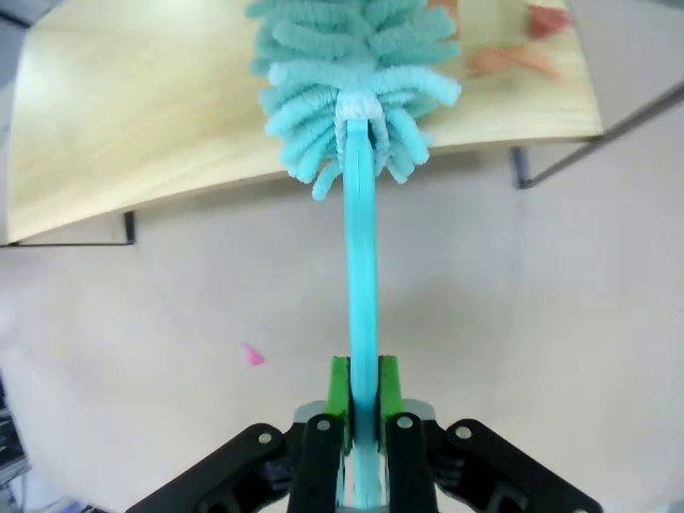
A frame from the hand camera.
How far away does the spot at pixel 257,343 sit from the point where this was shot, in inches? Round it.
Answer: 14 inches
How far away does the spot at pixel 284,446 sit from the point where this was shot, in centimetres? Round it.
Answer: 10 centimetres
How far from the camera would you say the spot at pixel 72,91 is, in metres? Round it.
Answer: 0.20 metres
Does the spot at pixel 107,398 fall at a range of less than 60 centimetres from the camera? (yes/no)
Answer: yes
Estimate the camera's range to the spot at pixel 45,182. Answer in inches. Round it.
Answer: 8 inches
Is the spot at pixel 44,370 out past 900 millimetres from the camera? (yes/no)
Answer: no
